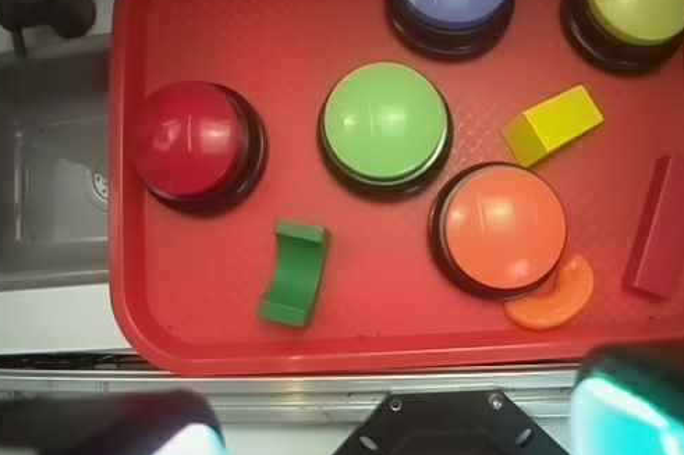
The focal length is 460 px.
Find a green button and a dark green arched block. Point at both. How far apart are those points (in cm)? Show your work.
Green button: pixel (386, 127), depth ≈ 27.3 cm
Dark green arched block: pixel (297, 273), depth ≈ 27.8 cm
Gap across the image ≈ 10.3 cm
Depth gap = 27.8 − 27.3 = 0.5 cm
Distance = √(gap across the image² + depth gap²) = √(10.3² + 0.5²) = 10.3 cm
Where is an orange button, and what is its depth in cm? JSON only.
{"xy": [500, 227], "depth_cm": 26.6}
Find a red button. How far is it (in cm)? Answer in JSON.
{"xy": [197, 144], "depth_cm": 26.7}
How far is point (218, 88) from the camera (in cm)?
28.0
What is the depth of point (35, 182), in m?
0.30
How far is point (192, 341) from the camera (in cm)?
29.0
